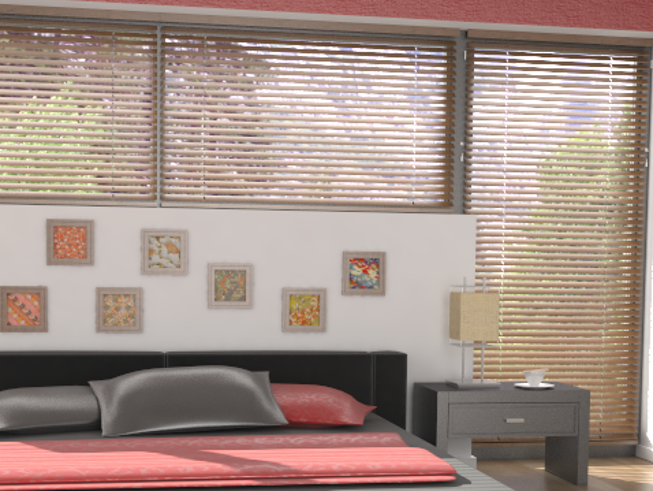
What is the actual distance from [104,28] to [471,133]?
1803 mm

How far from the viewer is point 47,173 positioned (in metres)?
5.57

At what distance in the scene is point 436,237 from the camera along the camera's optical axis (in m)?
5.63

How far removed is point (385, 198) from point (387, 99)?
1.56 feet

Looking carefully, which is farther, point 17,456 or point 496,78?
point 496,78

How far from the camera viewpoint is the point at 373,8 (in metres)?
5.70

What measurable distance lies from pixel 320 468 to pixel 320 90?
2.64 m

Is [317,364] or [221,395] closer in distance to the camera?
[221,395]

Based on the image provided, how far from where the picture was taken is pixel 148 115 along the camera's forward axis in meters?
5.66

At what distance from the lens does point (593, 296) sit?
20.0 ft

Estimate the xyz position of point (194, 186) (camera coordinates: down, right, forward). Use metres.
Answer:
(-0.27, -0.62, 5.77)

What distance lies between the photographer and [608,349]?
608 cm

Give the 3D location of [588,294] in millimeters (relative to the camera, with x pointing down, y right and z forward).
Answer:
(250, 1325, 6130)

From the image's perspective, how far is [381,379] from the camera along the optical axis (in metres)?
5.39

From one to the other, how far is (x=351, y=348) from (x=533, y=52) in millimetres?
1743

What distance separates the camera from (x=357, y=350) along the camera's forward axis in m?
5.56

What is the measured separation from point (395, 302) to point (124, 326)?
1.24 metres

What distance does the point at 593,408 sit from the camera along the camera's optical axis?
607cm

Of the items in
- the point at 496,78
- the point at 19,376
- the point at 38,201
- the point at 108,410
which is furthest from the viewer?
the point at 496,78

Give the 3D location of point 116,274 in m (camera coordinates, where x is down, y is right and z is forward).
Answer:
(0.13, -0.92, 5.36)

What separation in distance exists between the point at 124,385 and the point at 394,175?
6.08ft

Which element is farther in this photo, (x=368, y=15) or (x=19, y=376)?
(x=368, y=15)

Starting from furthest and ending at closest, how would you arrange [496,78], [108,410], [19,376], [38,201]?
[496,78] > [38,201] > [19,376] > [108,410]
